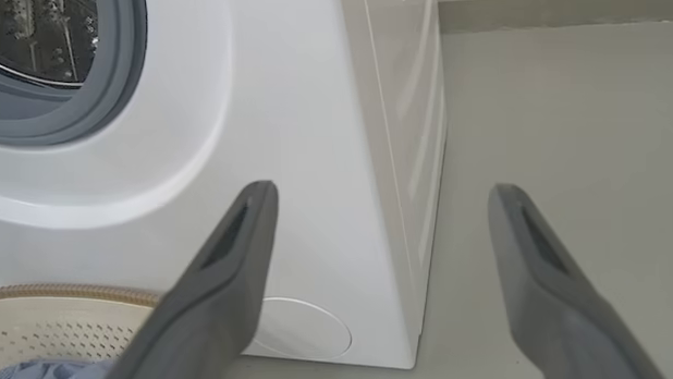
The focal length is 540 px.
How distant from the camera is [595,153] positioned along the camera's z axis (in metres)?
0.721

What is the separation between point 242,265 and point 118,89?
13.47 inches

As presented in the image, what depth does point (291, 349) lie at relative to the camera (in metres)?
0.552

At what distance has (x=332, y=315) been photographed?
1.631 ft

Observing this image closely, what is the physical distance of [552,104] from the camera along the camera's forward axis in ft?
2.676

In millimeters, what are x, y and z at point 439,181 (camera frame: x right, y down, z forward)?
(135, -13, 715)

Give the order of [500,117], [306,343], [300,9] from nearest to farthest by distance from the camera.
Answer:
1. [300,9]
2. [306,343]
3. [500,117]

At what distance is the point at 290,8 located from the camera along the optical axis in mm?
296

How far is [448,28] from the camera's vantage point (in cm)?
103.4

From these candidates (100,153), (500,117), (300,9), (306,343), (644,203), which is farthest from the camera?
(500,117)

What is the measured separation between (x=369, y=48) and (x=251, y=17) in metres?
0.079

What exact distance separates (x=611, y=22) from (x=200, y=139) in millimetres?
869

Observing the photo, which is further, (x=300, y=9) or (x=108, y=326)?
(x=108, y=326)

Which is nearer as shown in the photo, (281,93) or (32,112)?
(281,93)

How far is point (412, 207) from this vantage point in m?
0.488

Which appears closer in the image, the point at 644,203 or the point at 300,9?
the point at 300,9

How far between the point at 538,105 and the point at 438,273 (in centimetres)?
35.4

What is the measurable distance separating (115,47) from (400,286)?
11.05 inches

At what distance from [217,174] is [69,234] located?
18.5 centimetres

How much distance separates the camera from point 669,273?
1.870ft

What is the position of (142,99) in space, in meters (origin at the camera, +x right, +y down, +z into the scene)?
(-0.139, -0.066, 0.396)

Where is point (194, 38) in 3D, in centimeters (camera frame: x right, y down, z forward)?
(-9.1, -9.7, 34.4)

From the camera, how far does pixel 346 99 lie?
1.092ft
